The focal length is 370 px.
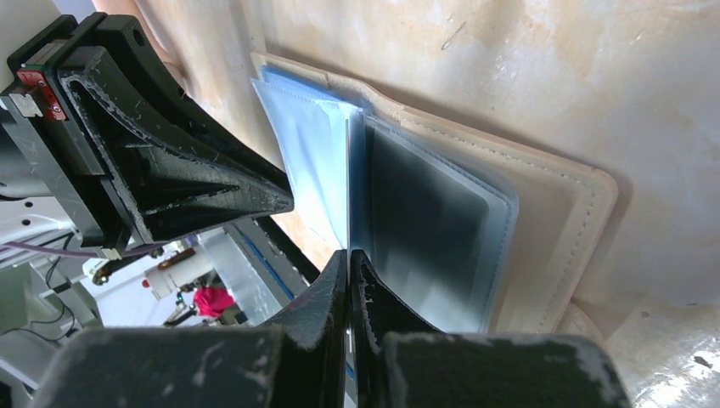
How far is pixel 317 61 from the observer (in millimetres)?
146

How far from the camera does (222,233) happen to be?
0.572m

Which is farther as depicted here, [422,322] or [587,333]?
[587,333]

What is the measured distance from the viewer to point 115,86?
0.147 metres

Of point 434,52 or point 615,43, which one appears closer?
point 615,43

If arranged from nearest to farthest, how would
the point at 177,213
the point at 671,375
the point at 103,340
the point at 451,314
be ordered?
the point at 103,340, the point at 671,375, the point at 451,314, the point at 177,213

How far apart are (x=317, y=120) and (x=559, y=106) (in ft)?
0.300

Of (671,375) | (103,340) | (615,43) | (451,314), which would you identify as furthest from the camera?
(451,314)

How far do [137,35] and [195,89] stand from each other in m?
0.158

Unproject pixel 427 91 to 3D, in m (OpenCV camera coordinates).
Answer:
(0.020, -0.034, 0.107)

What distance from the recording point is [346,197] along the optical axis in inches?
5.82

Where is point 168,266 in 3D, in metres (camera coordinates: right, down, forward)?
(-0.515, 0.161, 0.980)

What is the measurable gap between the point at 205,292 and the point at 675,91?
10.259ft

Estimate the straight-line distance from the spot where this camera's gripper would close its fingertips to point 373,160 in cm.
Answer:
4.0

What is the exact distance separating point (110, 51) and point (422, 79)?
5.91 inches

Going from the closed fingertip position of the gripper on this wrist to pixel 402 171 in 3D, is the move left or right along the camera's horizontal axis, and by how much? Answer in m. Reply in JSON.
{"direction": "right", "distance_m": 0.019}

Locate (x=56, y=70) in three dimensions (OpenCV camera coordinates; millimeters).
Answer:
(-112, -50, 134)

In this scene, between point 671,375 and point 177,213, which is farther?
point 177,213

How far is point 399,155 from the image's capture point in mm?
126

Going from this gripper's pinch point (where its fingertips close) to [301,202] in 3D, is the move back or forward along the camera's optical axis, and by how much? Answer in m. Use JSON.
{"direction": "forward", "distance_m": 0.056}

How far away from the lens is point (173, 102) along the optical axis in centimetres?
18.7

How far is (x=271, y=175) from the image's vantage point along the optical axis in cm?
21.1

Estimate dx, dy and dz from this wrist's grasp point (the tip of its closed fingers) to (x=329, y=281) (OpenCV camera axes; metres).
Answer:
(-0.005, 0.001, -0.043)

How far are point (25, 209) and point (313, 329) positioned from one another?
1.562 feet

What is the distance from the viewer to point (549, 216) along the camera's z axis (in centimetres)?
9.2

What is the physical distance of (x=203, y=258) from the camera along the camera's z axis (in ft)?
3.375

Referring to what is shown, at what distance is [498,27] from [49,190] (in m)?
0.187
